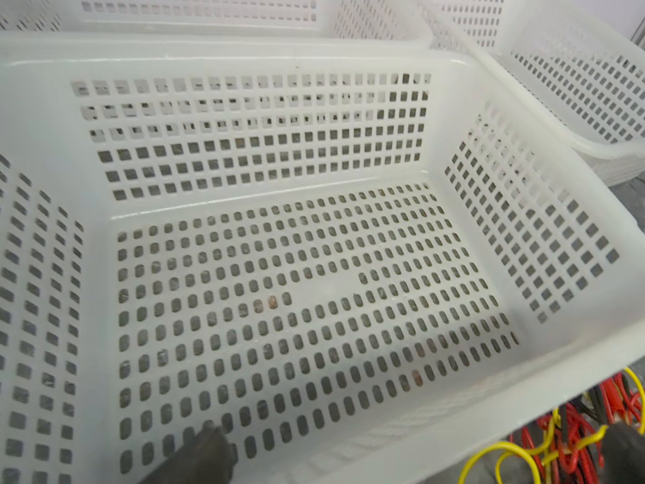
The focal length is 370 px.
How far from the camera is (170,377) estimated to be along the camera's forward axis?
246 millimetres

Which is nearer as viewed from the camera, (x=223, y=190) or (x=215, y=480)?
(x=215, y=480)

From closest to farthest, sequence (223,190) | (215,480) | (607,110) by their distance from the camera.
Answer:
(215,480) < (223,190) < (607,110)

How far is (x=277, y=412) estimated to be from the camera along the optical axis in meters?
0.23

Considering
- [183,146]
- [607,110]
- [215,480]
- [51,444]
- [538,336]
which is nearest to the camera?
[215,480]

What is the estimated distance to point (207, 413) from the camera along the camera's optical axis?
23.4 cm

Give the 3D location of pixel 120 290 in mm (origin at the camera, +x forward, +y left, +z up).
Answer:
(278, 124, -29)

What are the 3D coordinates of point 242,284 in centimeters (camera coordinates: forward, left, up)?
(28.3, 5.2, -2.8)

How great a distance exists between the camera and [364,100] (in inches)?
12.45

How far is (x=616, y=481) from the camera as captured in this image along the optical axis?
6.8cm

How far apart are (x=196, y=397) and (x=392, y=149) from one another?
0.789 ft

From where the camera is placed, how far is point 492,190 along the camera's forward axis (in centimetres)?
29.7

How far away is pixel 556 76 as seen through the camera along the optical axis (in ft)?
1.52

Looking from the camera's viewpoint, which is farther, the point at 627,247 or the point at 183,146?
the point at 183,146

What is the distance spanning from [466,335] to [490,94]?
0.19m

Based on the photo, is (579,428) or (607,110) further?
(607,110)

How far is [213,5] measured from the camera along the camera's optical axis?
19.06 inches

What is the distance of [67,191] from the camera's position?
0.28 meters

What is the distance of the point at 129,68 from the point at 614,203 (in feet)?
1.04

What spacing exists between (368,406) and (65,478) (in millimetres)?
144

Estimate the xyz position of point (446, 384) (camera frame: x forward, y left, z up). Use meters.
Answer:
(0.242, -0.084, -0.090)

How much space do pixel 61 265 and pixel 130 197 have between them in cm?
6.8

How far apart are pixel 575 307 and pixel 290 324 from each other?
0.650 ft
